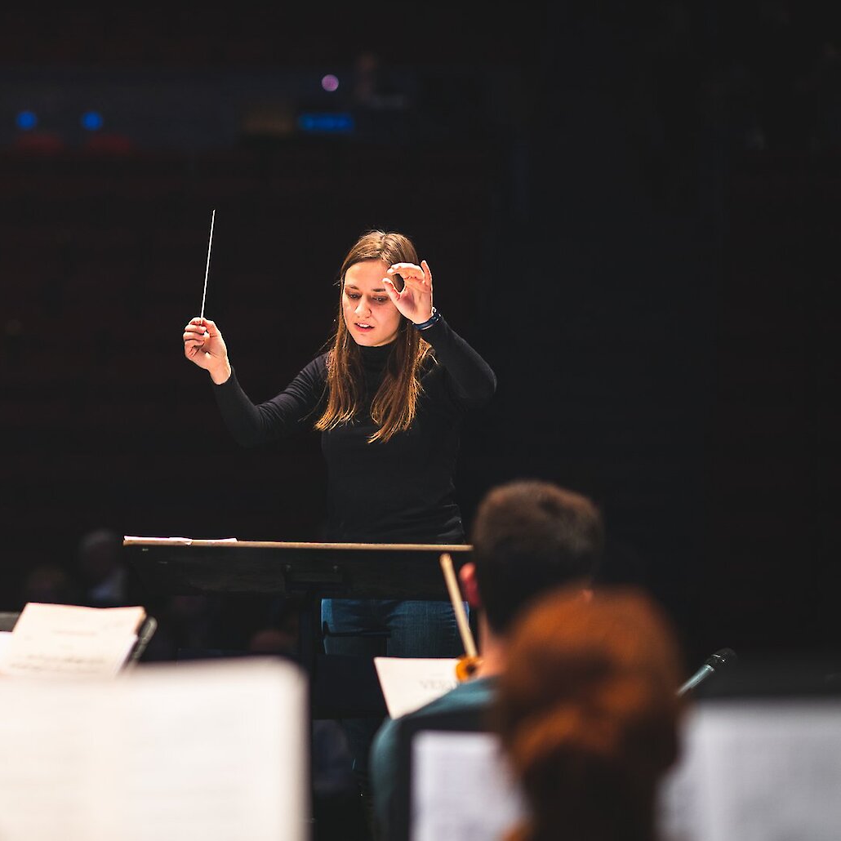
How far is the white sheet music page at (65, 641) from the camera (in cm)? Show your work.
Edges: (10, 638), (137, 642)
True span ≈ 20.8 cm
Span in pixels = √((137 − 10)² + (642 − 638)²) = 127 px
Focal length ≈ 4320 px
Distance = focal length × true span ÷ span in pixels = 4320 × 20.8 ÷ 127 = 707.5 cm
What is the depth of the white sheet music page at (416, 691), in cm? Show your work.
Edges: (379, 682), (458, 682)
True span ≈ 12.7 cm
Span in pixels = 458 − 379 = 79 px
Distance = focal length × true span ÷ span in pixels = 4320 × 12.7 ÷ 79 = 694.5 cm
